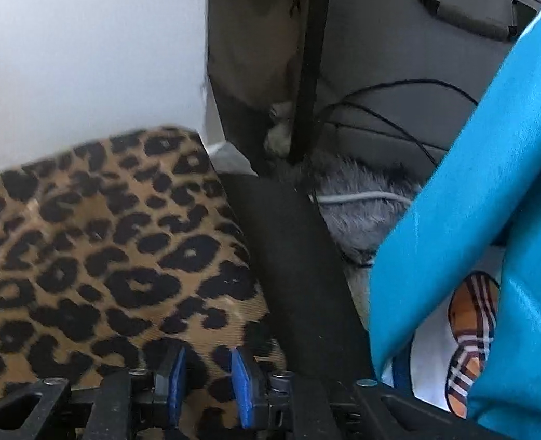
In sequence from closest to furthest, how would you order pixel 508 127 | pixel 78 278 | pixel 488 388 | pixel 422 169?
pixel 508 127 → pixel 488 388 → pixel 78 278 → pixel 422 169

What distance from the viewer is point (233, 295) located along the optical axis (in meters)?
0.17

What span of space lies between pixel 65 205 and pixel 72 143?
0.08 meters

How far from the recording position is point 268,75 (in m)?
0.50

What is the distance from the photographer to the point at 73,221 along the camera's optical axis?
188 millimetres

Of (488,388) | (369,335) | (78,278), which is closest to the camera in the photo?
(488,388)

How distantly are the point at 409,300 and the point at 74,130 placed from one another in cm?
24.4

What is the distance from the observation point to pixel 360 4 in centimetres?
39.8

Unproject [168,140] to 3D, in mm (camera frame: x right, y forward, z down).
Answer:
(-67, 252, -55)

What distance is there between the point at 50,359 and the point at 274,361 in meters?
0.09

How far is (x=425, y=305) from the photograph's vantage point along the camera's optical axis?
0.487 ft

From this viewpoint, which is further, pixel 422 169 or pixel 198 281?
pixel 422 169

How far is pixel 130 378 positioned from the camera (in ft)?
0.27

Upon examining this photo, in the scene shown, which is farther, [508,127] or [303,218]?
[303,218]

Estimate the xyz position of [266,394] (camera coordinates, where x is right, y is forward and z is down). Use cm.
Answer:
(0.0, 9.1, 4.4)

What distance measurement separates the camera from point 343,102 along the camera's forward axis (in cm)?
44.5

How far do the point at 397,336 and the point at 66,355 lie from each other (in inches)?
5.68

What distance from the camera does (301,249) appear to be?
23.3 cm

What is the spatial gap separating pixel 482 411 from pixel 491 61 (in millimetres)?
399

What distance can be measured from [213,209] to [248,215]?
0.04 m

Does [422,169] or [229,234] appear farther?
[422,169]

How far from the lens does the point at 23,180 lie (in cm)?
22.0

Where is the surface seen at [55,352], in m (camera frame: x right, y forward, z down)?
(-0.084, 0.130, 0.052)
